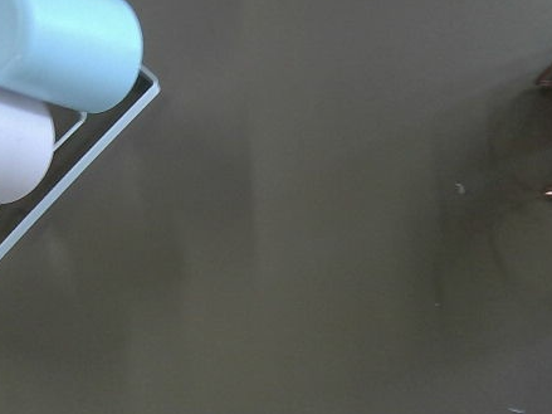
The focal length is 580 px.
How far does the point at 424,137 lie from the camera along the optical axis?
46.1 cm

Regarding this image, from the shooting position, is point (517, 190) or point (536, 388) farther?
point (517, 190)

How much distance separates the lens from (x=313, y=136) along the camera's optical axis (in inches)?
18.07

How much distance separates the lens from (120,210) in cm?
43.9

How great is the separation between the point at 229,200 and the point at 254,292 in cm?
7.2

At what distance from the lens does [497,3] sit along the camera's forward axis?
492 millimetres

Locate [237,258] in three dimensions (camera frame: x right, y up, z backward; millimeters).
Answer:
(-29, -38, -433)

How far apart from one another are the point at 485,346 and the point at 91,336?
0.932 ft

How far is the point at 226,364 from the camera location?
0.413 metres

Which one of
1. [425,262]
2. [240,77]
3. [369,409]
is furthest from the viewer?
[240,77]

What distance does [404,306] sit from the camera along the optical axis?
0.427 m

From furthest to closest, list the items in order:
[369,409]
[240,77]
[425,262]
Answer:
[240,77], [425,262], [369,409]

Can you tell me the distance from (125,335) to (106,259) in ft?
0.190

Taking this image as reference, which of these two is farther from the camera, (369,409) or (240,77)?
(240,77)

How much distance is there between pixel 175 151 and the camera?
452mm

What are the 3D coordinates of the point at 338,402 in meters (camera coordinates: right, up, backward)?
(0.044, -0.137, -0.409)

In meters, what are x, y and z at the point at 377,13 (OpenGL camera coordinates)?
(0.082, 0.157, -0.487)

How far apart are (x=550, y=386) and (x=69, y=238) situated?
1.192 ft

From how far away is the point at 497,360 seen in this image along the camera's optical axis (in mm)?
420

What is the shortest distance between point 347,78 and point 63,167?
23.7 cm

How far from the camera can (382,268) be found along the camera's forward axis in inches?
17.08

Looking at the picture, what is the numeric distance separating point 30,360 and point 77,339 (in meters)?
0.036
